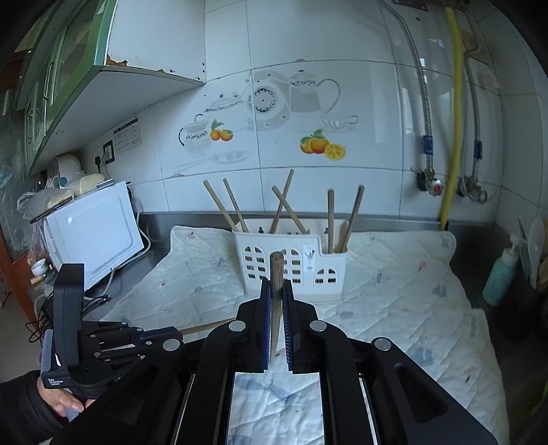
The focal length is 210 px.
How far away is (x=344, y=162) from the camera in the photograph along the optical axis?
1.391ft

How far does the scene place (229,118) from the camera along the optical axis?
0.449 meters

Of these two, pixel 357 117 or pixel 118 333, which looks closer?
pixel 118 333

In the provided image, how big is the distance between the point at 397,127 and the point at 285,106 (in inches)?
9.87

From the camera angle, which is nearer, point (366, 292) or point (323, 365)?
point (323, 365)

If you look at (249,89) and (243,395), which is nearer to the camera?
(243,395)

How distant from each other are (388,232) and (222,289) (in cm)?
38.4

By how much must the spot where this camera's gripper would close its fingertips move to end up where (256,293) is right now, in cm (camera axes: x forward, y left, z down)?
(27.0, 3.4, 8.1)

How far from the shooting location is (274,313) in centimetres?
12.1

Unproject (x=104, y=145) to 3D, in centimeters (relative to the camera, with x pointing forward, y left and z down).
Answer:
(60.3, 69.2, -35.7)

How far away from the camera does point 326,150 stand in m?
0.425

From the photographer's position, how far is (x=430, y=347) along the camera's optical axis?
22.6 cm

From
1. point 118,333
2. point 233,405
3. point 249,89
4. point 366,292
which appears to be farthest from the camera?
point 249,89

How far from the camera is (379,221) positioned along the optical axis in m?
0.432

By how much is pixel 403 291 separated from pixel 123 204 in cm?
78.2

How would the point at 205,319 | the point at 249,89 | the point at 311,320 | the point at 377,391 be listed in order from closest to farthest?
1. the point at 377,391
2. the point at 311,320
3. the point at 205,319
4. the point at 249,89

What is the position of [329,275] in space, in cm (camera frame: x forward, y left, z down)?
(34.6, -9.6, 7.2)

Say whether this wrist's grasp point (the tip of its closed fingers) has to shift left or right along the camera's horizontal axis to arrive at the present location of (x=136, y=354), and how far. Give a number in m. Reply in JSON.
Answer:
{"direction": "left", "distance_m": 0.137}

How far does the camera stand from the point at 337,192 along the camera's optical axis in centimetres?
45.8

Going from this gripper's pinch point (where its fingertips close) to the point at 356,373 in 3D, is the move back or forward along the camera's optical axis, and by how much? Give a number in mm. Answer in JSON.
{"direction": "back", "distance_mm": 78}

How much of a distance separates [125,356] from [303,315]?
0.182 meters

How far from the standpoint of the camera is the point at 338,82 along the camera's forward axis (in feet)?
1.147

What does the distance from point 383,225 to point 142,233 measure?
0.749 meters

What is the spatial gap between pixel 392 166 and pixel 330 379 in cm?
46.1

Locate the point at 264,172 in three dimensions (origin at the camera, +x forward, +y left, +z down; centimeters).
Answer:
(48.8, 2.1, -14.4)

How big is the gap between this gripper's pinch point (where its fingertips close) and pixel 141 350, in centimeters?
16.0

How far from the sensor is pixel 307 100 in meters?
0.387
